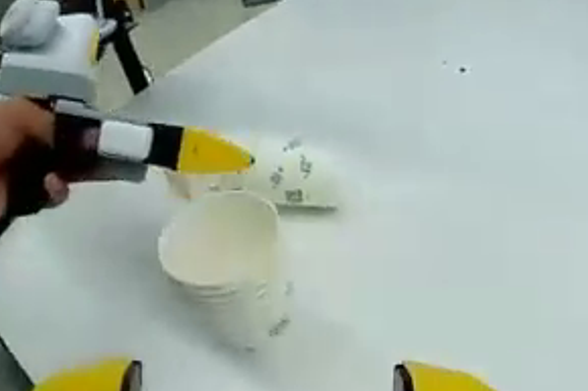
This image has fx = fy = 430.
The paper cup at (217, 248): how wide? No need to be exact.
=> 66 millimetres
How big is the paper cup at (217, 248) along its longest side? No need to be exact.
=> 101 millimetres
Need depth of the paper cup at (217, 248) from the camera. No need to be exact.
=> 268 millimetres
